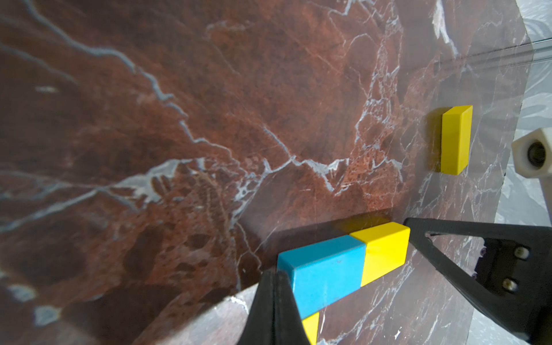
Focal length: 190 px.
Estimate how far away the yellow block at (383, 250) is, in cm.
13.7
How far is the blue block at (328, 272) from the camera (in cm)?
10.9
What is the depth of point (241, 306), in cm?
9.7
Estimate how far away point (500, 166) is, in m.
0.372
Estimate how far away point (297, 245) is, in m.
0.111
